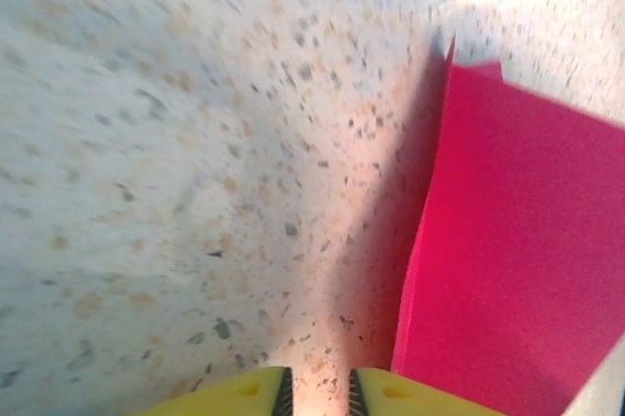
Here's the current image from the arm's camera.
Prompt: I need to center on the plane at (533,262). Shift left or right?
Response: right

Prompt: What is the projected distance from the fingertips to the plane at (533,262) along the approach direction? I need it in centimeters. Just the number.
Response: 3.8

